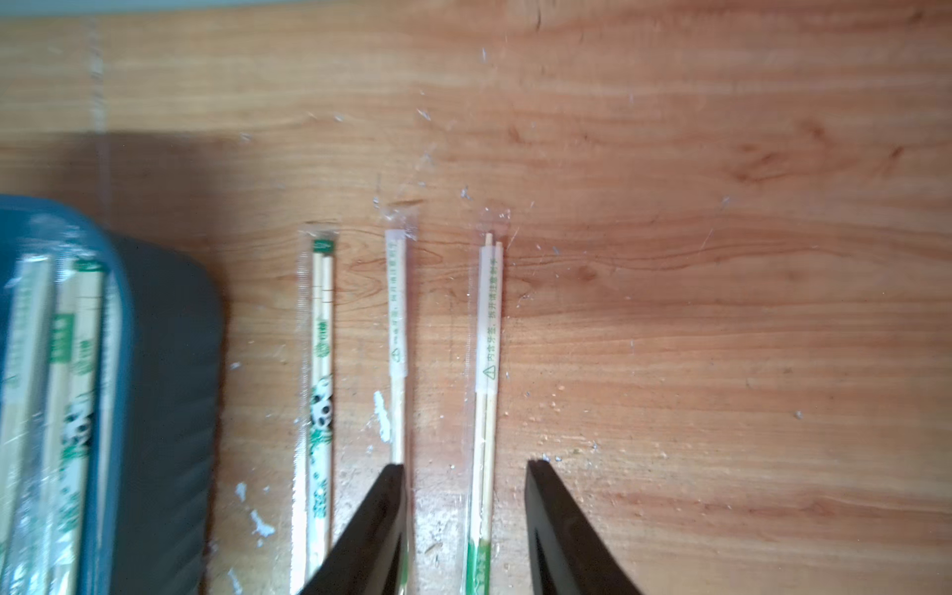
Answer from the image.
The axial distance from the jaws to the shallow dark blue plastic tray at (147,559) is 1.7 centimetres.
The arm's lateral step to align the jaws with the shallow dark blue plastic tray is 14.0 centimetres to the left.
Looking through the wrist camera, the vertical separation between the gripper's forward line and the shallow dark blue plastic tray is 7.5 centimetres down.
